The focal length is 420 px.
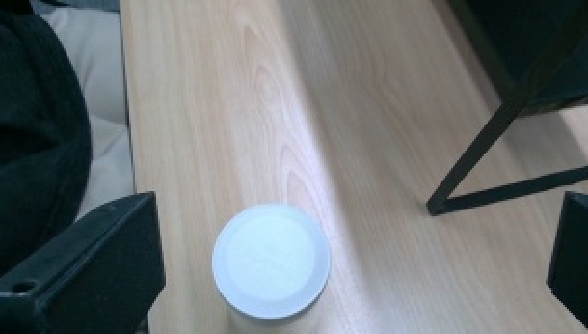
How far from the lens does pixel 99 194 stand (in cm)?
40.3

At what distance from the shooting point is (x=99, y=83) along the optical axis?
47.8cm

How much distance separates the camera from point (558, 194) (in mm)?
320

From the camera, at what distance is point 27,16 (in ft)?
1.58

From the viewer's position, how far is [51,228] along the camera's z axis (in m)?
0.37

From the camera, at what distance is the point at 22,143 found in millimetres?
384
